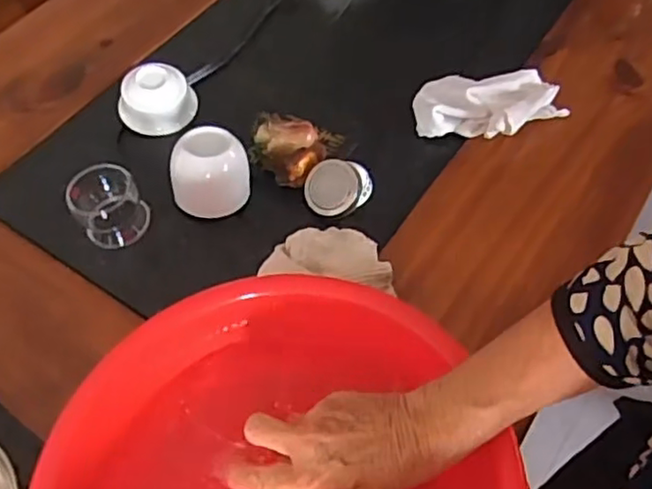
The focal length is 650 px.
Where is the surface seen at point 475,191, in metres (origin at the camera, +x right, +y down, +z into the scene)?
(0.151, -0.054, 0.651)

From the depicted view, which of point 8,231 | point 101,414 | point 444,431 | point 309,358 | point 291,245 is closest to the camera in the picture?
point 444,431

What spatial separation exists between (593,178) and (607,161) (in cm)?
2.7

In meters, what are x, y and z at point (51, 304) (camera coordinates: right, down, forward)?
(-0.243, 0.052, 0.598)

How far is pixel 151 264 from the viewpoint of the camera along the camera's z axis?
2.090 ft

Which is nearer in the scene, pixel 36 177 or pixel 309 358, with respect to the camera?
pixel 309 358

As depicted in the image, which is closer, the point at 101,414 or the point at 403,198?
the point at 101,414

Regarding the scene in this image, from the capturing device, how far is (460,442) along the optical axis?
0.394m

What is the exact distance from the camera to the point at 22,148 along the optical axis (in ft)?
2.359

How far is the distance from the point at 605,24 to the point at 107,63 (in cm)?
61.8

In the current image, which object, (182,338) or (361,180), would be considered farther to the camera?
(361,180)

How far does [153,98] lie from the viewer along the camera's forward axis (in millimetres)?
714

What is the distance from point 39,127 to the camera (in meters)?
0.731

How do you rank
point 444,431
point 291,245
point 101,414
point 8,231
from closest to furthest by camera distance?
1. point 444,431
2. point 101,414
3. point 291,245
4. point 8,231

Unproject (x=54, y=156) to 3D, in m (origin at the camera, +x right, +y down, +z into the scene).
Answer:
(-0.286, -0.094, 0.707)

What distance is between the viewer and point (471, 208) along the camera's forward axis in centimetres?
63.8

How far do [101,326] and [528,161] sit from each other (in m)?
0.445

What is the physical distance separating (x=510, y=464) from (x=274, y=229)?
0.318 metres

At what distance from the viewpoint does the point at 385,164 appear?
691 millimetres

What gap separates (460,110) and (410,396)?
1.195 ft

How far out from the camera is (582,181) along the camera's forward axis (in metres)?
0.651

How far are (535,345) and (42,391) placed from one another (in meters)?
0.406

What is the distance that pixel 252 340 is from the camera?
51.8 cm
